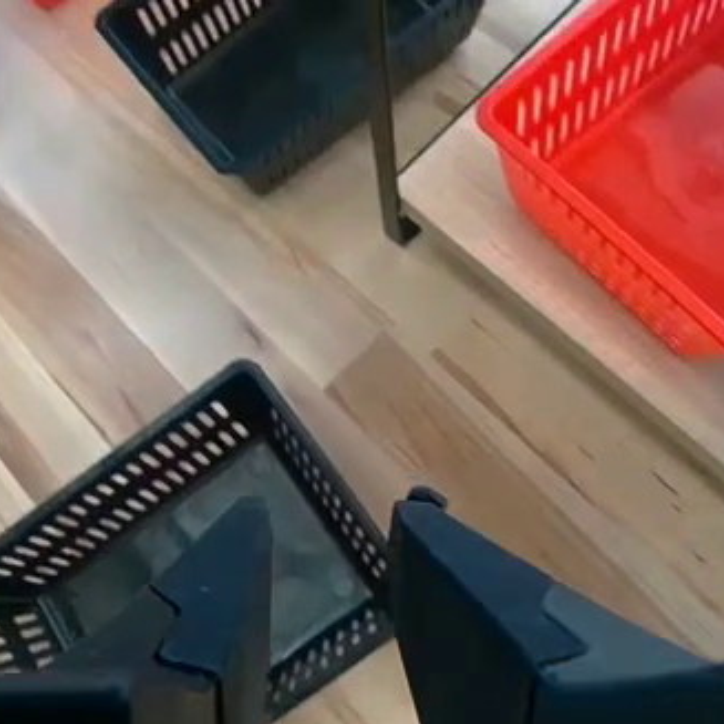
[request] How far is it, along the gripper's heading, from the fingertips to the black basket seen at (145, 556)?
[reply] 17.5 cm
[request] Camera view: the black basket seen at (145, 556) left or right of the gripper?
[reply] left
